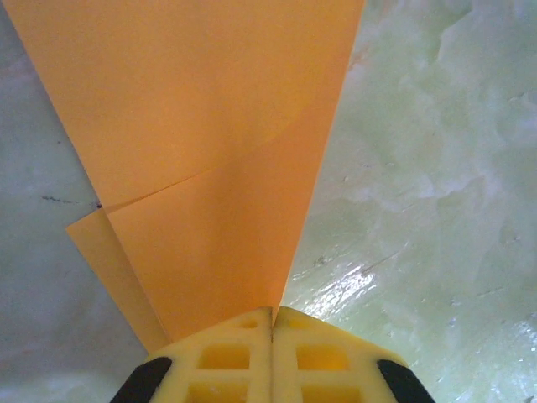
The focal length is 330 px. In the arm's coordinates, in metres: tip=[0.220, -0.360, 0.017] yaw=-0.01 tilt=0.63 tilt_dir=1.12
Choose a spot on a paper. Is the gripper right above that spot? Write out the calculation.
Paper: pixel (92, 234)
Where the gripper would land: (267, 300)
Offset right in the image ≈ -0.048 m
Offset up in the image ≈ 0.020 m
Image right, in the arm's axes = (cos(yaw), sin(yaw)) = (cos(-0.01), sin(-0.01)) = (1.000, -0.010)
Image up, in the arm's axes = (-sin(yaw), cos(yaw)) = (0.010, 1.000)
Move = offset right * image right + offset up * image up = -0.048 * (1.000, -0.010) + 0.020 * (0.010, 1.000) = (-0.048, 0.020) m
New position = tip + move = (0.220, -0.360) + (-0.048, 0.020) = (0.172, -0.340) m
Length of the move = sqrt((-0.048)^2 + 0.020^2) = 0.052 m
Lined up (within 0.02 m)? 0.052 >= 0.02, so no
